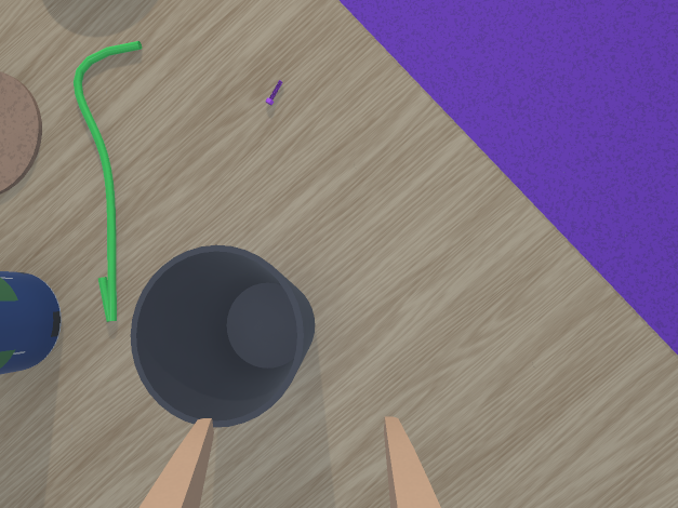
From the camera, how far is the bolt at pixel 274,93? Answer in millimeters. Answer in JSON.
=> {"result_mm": 363}
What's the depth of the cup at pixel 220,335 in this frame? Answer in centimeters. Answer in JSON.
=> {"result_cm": 34.6}
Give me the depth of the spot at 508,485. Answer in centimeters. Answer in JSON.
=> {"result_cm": 32.9}
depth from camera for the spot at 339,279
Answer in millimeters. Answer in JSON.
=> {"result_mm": 352}
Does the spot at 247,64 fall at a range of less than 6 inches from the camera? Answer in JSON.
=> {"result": false}
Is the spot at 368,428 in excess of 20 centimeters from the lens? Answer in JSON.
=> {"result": true}
